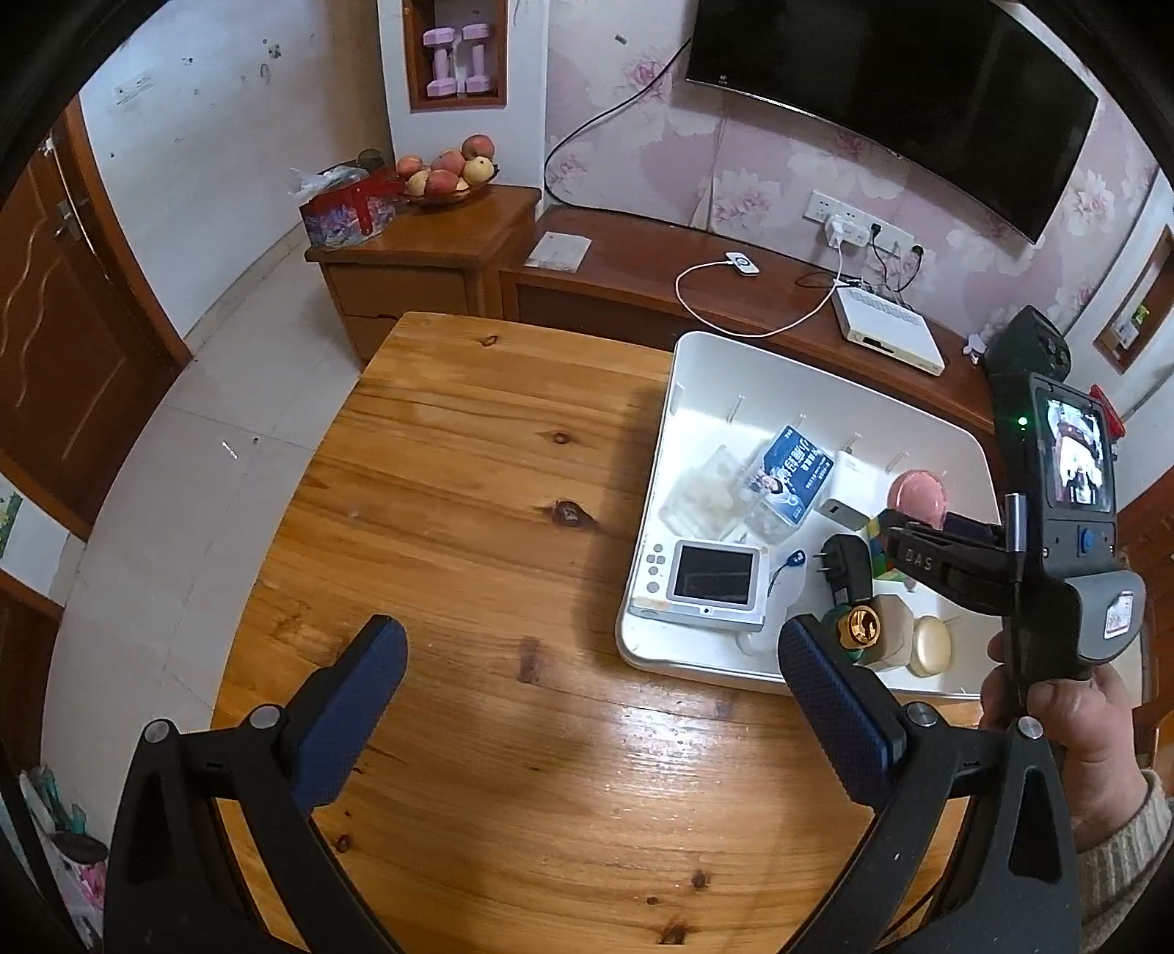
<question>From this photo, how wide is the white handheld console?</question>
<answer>5.5 centimeters</answer>
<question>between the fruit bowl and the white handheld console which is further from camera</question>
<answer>The fruit bowl</answer>
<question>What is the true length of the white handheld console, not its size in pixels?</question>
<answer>8.6 centimeters</answer>
